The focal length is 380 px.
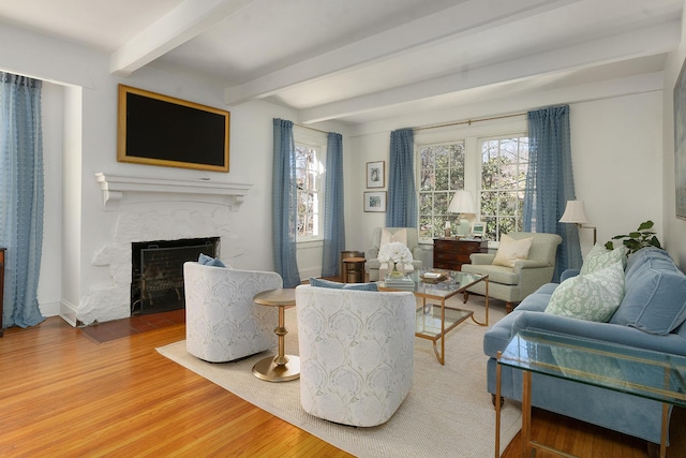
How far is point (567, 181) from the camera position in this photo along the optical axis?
4.82 m

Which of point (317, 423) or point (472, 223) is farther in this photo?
point (472, 223)

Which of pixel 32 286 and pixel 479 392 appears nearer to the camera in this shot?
pixel 479 392

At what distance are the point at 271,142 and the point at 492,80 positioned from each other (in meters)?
3.06

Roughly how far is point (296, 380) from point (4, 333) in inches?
117

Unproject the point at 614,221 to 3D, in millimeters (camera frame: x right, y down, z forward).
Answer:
(3295, -91, 4605)

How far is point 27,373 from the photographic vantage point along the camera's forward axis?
8.83 feet

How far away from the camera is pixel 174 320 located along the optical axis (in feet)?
13.2

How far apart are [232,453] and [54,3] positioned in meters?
3.46

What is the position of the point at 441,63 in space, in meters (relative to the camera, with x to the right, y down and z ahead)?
(1.04, -1.75, 4.02)

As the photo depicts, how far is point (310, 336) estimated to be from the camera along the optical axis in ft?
6.69

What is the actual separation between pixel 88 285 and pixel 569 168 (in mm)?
5681

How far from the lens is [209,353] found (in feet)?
9.29

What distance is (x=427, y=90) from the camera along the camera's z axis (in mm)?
4539

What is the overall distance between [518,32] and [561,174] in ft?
7.33

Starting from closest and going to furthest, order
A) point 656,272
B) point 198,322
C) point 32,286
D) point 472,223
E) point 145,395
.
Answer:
point 656,272, point 145,395, point 198,322, point 32,286, point 472,223

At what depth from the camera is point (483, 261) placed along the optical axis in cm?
485

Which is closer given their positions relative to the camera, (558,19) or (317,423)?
(317,423)

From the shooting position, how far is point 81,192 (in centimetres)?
375

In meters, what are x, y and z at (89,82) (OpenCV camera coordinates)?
(-2.51, -1.46, 3.76)

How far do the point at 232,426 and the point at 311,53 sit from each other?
10.9 ft

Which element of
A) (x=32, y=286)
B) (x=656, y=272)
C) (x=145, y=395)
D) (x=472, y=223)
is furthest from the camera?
(x=472, y=223)

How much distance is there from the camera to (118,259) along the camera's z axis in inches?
158
